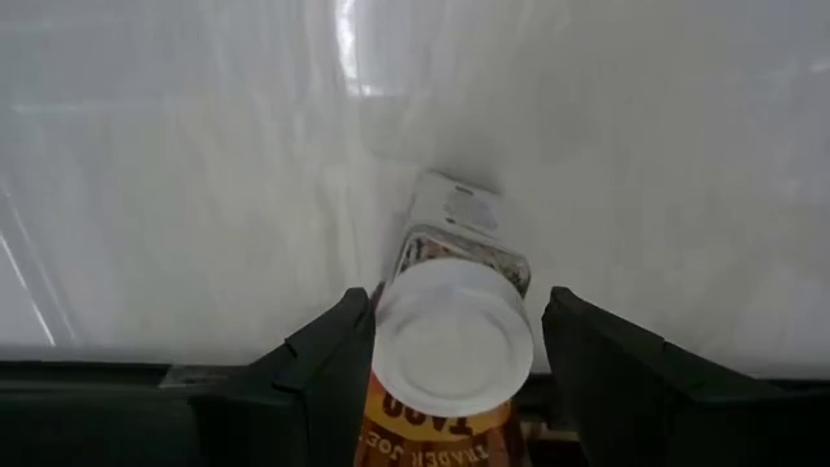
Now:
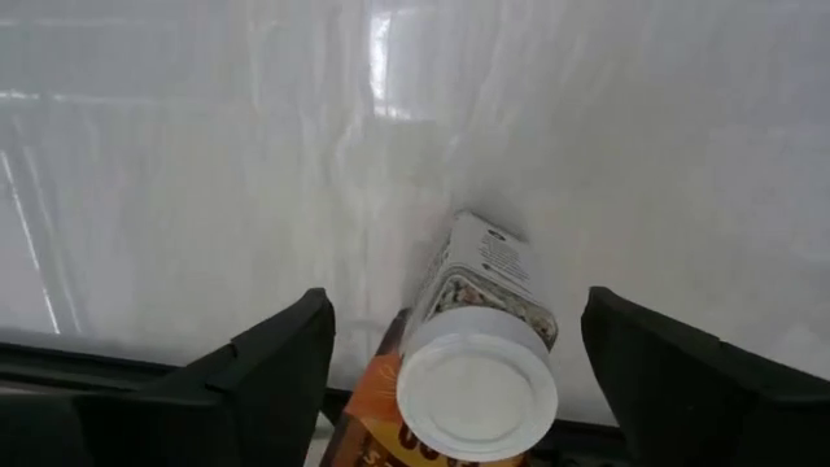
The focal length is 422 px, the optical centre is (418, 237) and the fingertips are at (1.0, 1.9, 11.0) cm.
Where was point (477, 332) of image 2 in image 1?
[445, 286]
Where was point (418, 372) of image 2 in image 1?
[390, 333]
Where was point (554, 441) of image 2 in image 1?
[542, 396]
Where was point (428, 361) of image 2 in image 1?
[399, 320]
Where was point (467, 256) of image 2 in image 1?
[430, 213]
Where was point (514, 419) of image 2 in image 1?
[492, 371]
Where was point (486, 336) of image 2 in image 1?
[455, 290]
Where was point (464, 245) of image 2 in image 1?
[427, 204]
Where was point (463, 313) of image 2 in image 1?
[428, 268]
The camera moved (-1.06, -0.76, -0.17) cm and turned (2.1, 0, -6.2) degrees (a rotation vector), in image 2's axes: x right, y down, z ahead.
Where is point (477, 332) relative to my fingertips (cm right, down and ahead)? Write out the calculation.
Same point in image 1: (445, 286)
Lens distortion: small
With the camera's turn undone = (445, 286) rotated by (-2.1, 0, 6.2) degrees = (439, 304)
Shift in x = 439 - 477 = -38 px
Pixels from centre = 439 - 418 = 21 px
Depth = (focal length × move right - pixels from centre × move ahead) / shift = (422 × (-1.06) - 21 × (-0.17)) / (-38) = (-447.32 - (-3.57)) / (-38) = -443.75 / (-38) = 11.7 cm
Right of the camera = (x - centre x) × depth / focal length = (477 - 418) × 11.7 / 422 = 1.6 cm
Down from the camera = (y - centre y) × depth / focal length = (332 - 237) × 11.7 / 422 = 2.6 cm
Offset = (right, down, depth) - fingertips = (1.6, 2.6, 11.7) - (1.0, 1.9, 11.0) = (0.6, 0.7, 0.7) cm
Between the fingers? yes
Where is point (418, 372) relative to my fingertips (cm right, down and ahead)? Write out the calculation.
Same point in image 1: (390, 333)
Lens distortion: small
With the camera's turn undone = (390, 333) rotated by (-2.1, 0, 6.2) degrees = (379, 346)
Shift in x = 379 - 418 = -39 px
Pixels from centre = 379 - 418 = -39 px
Depth = (focal length × move right - pixels from centre × move ahead) / shift = (422 × (-1.06) - (-39) × (-0.17)) / (-39) = (-447.32 - 6.63) / (-39) = -453.95 / (-39) = 11.6 cm
Right of the camera = (x - centre x) × depth / focal length = (418 - 418) × 11.6 / 422 = 0.0 cm
Down from the camera = (y - centre y) × depth / focal length = (372 - 237) × 11.6 / 422 = 3.7 cm
Offset = (right, down, depth) - fingertips = (0.0, 3.7, 11.6) - (1.0, 1.9, 11.0) = (-1.0, 1.8, 0.6) cm
Between the fingers? no
